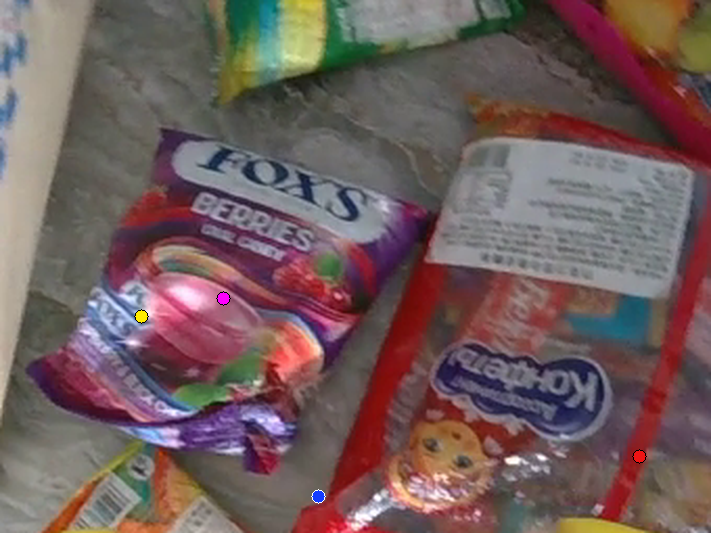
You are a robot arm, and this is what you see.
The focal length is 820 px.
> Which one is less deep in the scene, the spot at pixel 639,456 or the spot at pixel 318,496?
Going with the spot at pixel 639,456.
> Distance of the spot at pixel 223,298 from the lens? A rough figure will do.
Somewhere near 0.33 meters.
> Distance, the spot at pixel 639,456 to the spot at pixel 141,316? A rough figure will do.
0.20 meters
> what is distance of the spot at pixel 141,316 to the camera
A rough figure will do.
Roughly 0.33 meters from the viewpoint.
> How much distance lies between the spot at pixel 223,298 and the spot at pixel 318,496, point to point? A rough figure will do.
They're about 0.09 meters apart.
